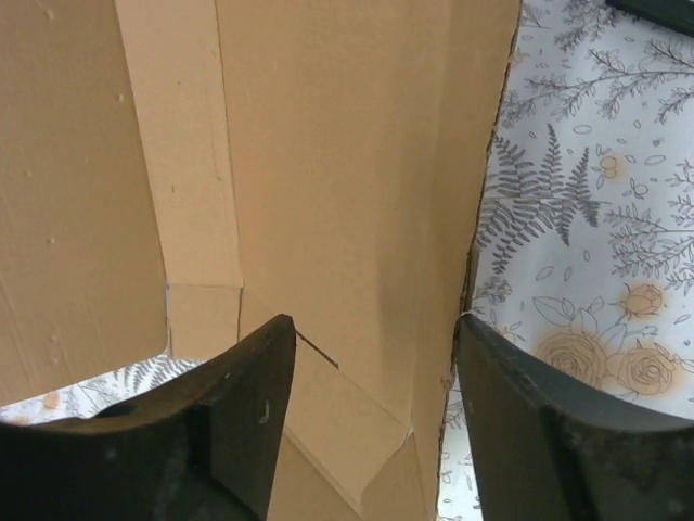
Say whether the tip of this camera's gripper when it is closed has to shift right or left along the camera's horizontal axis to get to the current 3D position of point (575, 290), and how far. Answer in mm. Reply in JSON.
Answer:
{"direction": "right", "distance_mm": 128}

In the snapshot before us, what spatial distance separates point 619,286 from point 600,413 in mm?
229

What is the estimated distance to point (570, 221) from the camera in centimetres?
27.8

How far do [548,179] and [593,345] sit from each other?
0.343 feet

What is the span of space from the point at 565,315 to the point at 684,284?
0.215 ft

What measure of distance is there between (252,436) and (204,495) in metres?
0.026

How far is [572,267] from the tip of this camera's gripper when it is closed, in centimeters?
18.0

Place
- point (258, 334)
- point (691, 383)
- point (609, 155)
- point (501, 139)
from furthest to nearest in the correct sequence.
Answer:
point (501, 139)
point (609, 155)
point (691, 383)
point (258, 334)

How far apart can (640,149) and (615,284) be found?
0.082 m

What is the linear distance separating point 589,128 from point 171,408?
0.289m

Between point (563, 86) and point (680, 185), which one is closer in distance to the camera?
point (680, 185)

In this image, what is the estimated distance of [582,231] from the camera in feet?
0.900

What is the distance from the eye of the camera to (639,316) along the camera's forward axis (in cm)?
25.6

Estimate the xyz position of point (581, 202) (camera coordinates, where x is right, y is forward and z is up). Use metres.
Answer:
(0.143, 0.276, 0.035)

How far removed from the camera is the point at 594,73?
0.281m

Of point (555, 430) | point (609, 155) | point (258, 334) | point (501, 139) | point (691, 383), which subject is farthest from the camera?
point (501, 139)

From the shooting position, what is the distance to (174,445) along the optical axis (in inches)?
2.54

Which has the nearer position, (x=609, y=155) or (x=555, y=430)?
(x=555, y=430)

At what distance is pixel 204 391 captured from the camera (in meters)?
0.085

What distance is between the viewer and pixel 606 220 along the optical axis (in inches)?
10.60

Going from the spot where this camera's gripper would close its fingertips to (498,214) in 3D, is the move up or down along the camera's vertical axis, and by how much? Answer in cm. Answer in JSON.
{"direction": "up", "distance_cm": 5.0}

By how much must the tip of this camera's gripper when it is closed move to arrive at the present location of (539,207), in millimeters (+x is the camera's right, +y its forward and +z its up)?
(112, 138, 53)

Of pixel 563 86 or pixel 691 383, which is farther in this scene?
pixel 563 86

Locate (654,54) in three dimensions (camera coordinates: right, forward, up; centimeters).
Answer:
(18.4, 26.8, 12.3)

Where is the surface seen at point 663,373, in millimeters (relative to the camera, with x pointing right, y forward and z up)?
(176, 248, -63)

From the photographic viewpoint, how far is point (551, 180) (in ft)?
0.936

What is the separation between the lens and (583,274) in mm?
272
